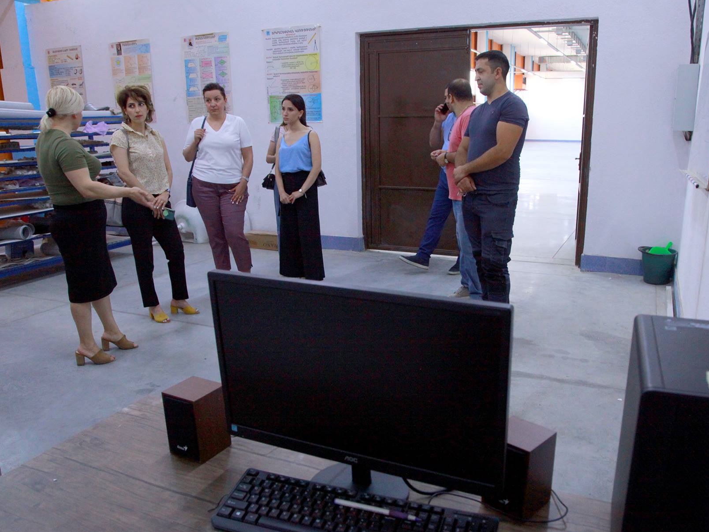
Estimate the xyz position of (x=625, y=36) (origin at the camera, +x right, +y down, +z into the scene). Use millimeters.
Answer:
(1947, -1643, 4136)

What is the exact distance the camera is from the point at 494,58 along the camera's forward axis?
2.88m

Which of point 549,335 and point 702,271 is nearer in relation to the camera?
point 702,271

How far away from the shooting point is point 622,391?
2591mm

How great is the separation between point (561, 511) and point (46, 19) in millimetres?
7523

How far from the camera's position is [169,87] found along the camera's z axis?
6070 mm

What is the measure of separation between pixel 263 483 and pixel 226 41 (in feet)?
17.6

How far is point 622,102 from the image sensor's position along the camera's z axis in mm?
4234

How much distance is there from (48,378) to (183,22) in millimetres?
4112

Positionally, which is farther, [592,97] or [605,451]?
[592,97]

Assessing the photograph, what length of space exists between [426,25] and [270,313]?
4.37 metres

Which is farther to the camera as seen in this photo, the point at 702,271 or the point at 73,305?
the point at 73,305

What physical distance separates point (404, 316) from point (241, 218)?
9.67ft

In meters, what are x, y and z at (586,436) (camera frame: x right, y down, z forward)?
(0.89, 0.65, 2.23)

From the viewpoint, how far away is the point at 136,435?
1328mm

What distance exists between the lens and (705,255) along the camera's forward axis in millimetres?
2334

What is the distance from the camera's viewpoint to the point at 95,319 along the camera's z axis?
3.94 metres

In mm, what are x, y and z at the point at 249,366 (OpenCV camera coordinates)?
(-194, 187, 1099)

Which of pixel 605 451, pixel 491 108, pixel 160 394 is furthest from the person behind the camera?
pixel 491 108

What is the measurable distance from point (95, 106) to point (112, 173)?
1.57 metres

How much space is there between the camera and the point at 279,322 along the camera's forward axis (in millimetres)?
1033

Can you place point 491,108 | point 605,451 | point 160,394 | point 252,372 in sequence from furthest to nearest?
1. point 491,108
2. point 605,451
3. point 160,394
4. point 252,372

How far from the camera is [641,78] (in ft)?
13.6
